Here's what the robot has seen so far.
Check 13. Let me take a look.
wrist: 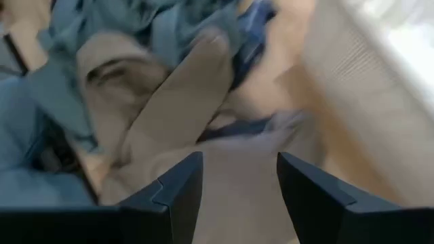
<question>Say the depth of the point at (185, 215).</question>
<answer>7.4 cm.</answer>
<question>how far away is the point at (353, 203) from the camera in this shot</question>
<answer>5.9 cm.</answer>
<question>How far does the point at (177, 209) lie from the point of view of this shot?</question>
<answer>6.4 cm.</answer>
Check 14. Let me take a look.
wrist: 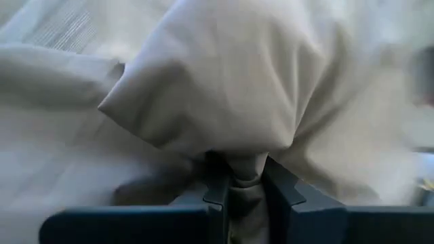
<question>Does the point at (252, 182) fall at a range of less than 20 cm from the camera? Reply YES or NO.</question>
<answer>YES.</answer>
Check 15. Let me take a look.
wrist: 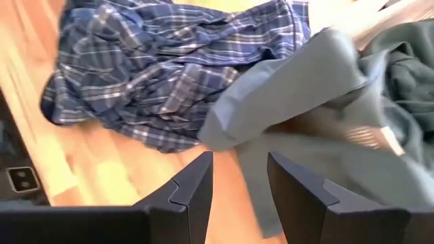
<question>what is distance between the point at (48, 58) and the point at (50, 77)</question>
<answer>4.4 cm.</answer>
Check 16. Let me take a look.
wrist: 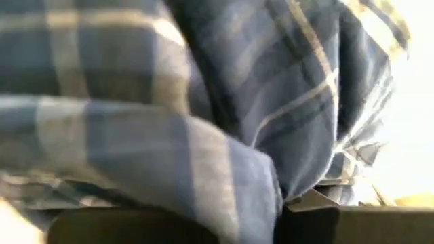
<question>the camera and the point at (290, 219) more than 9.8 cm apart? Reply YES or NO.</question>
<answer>NO.</answer>
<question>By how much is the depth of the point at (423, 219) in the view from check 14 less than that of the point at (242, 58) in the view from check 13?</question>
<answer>35.1 cm.</answer>
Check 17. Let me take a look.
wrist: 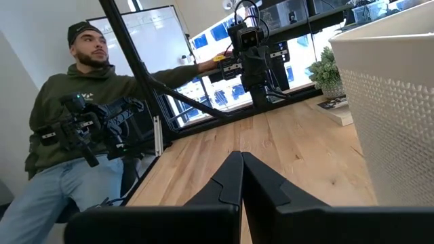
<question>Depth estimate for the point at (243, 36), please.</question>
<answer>57.4 cm.</answer>
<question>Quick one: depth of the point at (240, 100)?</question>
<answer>79.1 cm.</answer>
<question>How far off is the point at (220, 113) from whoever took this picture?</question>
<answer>79.4 cm.</answer>
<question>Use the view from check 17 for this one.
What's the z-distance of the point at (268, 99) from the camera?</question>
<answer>75.7 cm.</answer>
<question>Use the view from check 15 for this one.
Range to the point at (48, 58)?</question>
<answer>43.9 cm.</answer>
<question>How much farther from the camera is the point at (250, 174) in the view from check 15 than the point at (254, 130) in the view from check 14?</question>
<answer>32.0 cm.</answer>
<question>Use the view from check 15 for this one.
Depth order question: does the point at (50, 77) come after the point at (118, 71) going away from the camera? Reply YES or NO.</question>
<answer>YES.</answer>
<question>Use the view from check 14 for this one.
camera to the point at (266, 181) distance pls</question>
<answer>7.7 cm.</answer>
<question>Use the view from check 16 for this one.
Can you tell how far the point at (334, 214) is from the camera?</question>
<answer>3.8 cm.</answer>
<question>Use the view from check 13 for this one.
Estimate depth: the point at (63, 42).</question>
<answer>34.3 cm.</answer>
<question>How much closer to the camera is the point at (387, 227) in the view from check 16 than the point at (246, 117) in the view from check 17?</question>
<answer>73.8 cm.</answer>
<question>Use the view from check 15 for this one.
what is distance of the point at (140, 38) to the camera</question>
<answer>34.7 cm.</answer>
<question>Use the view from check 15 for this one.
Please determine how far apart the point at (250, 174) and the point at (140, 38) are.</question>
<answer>29.5 cm.</answer>
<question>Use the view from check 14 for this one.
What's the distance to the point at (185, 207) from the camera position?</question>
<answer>3.6 cm.</answer>
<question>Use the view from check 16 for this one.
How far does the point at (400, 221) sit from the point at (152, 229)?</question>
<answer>4.0 cm.</answer>
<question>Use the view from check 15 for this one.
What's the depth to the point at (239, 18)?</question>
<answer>42.5 cm.</answer>
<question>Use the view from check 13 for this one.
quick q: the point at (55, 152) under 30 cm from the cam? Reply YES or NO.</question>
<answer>NO.</answer>
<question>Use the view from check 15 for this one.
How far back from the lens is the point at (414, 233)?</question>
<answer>3.5 cm.</answer>
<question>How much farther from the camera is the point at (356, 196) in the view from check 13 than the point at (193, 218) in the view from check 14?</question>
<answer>2.8 cm.</answer>
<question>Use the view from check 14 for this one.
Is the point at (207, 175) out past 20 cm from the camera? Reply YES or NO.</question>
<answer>NO.</answer>
